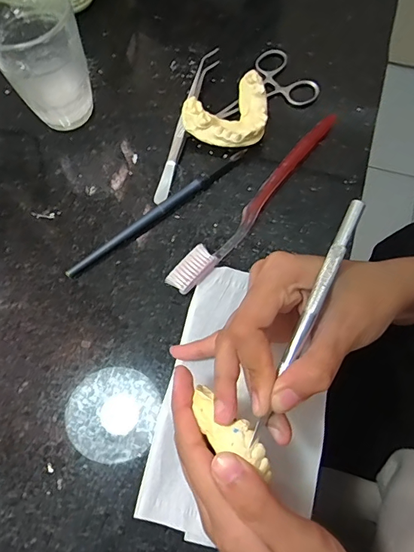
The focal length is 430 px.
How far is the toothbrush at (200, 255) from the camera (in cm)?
32.9
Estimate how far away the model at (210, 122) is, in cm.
34.5
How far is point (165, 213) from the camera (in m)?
0.326
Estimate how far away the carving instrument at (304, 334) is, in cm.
22.5
